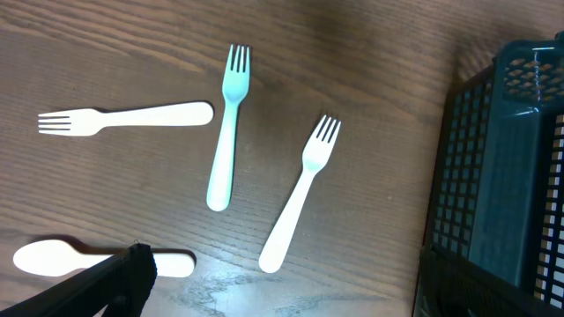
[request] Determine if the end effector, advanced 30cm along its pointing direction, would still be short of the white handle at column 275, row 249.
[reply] No.
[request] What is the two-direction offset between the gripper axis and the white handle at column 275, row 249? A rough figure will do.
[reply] Left 1cm, down 13cm.
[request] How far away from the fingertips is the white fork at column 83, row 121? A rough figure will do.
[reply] 27cm.
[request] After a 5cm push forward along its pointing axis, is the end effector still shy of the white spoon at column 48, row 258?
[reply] Yes.
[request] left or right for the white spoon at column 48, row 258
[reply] Left.
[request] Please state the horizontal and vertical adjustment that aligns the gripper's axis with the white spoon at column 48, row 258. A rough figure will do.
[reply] Left 22cm, down 13cm.
